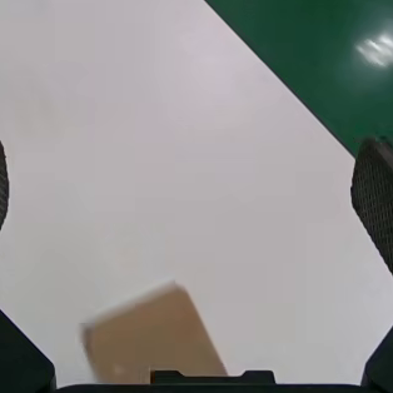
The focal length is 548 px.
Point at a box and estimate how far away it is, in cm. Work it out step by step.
Pixel: (148, 348)
Edge pixels: (94, 377), (203, 326)
Apparent size = sqrt((203 - 94)^2 + (377 - 326)^2) = 120 px
Physical size: about 5.0 cm
Distance from the camera = focal length * physical size / apparent size = 548 * 5.0 / 120 = 22.8 cm
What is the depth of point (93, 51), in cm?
62.5
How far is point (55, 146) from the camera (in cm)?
54.9
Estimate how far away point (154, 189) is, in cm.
51.9
